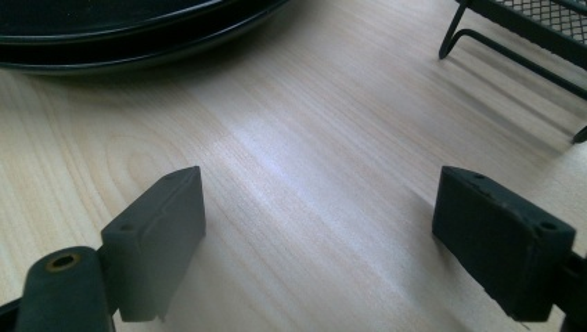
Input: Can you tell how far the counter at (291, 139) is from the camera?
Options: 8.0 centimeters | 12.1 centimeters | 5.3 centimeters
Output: 12.1 centimeters
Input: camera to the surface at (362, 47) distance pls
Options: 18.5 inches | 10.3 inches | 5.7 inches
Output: 5.7 inches
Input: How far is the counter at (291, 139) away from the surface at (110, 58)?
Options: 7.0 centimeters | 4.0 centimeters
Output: 7.0 centimeters
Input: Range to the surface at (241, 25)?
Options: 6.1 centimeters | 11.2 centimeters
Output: 11.2 centimeters
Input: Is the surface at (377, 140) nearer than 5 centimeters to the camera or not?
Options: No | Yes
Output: No
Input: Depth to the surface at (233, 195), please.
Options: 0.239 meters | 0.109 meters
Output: 0.109 meters
